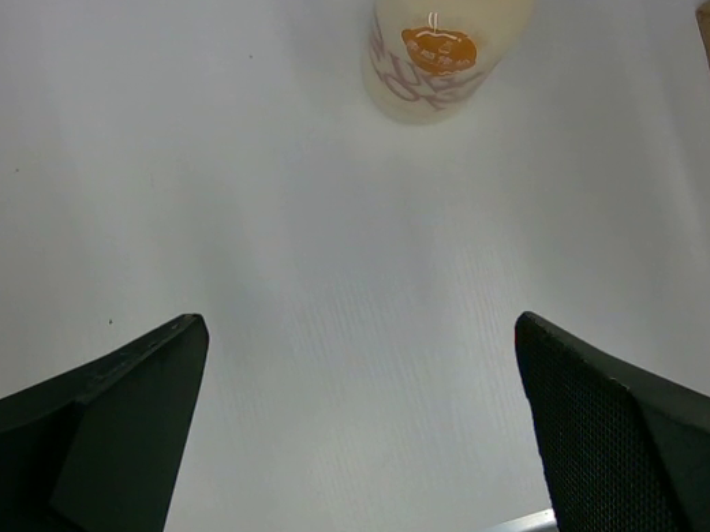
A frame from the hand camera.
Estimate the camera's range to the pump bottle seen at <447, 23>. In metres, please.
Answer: 0.237 m.
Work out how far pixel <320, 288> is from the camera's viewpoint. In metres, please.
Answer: 0.349 m.
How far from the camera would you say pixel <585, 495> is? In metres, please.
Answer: 0.101 m.
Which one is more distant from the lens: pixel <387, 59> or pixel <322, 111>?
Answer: Pixel <322, 111>.
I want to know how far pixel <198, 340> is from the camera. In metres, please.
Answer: 0.146 m.
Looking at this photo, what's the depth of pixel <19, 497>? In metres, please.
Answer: 0.074 m.
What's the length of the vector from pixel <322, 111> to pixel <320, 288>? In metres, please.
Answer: 0.118 m.
